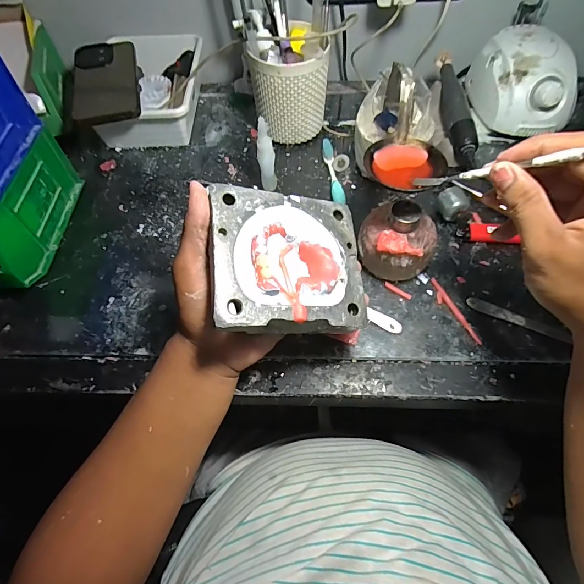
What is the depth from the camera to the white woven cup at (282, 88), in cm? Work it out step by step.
Edges: (247, 46), (313, 138)
True size across the view ≈ 14.4 cm
Size in pixels = √((313 - 247)² + (138 - 46)²) = 113 px
Focal length ≈ 370 px
Depth = focal length × true size / size in pixels = 370 × 14.4 / 113 = 47.2 cm
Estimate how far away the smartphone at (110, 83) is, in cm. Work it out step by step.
Edges: (106, 42), (106, 123)
True size across the view ≈ 10.4 cm
Size in pixels = 123 - 42 = 81 px
Depth = focal length × true size / size in pixels = 370 × 10.4 / 81 = 47.5 cm
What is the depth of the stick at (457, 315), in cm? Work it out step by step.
Edges: (430, 280), (480, 345)
True size across the view ≈ 8.2 cm
Size in pixels = √((480 - 430)² + (345 - 280)²) = 82 px
Depth = focal length × true size / size in pixels = 370 × 8.2 / 82 = 37.0 cm
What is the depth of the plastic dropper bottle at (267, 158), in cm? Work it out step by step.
Edges: (263, 117), (268, 191)
True size across the view ≈ 8.6 cm
Size in pixels = √((268 - 263)² + (191 - 117)²) = 74 px
Depth = focal length × true size / size in pixels = 370 × 8.6 / 74 = 43.0 cm
